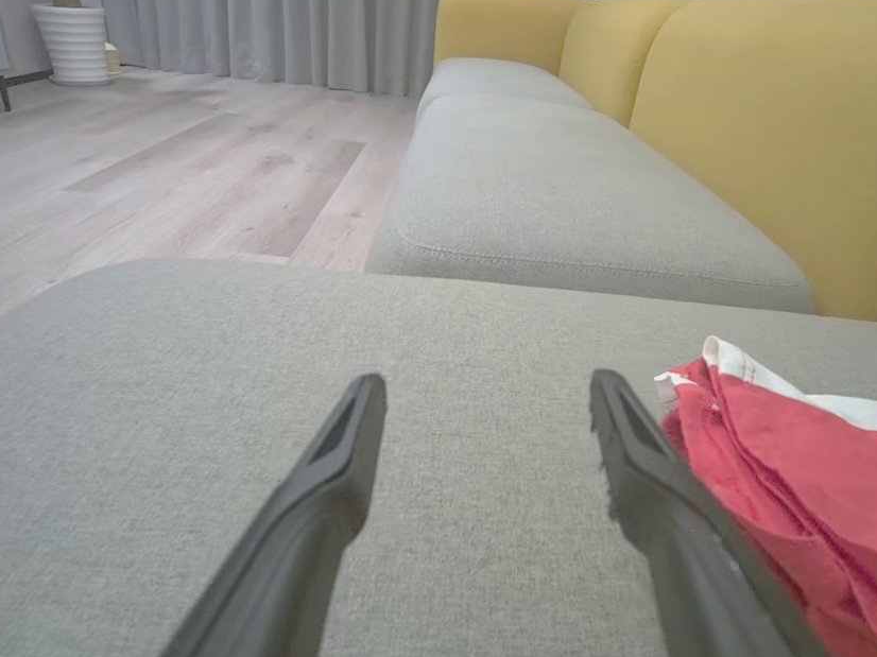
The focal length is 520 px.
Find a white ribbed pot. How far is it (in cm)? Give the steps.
Location: (71, 24)
Edge pixels: (46, 46), (105, 42)
Size in pixels = √((105 − 46)² + (46 − 42)²) = 59 px
Actual size ≈ 28.4 cm
Distance from the camera = focal length × actual size / size in pixels = 520 × 28.4 / 59 = 250.3 cm
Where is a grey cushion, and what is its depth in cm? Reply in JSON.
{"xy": [33, 499], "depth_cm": 21.1}
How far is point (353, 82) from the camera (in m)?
3.437
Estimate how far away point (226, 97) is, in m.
2.804
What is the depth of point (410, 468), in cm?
24.2
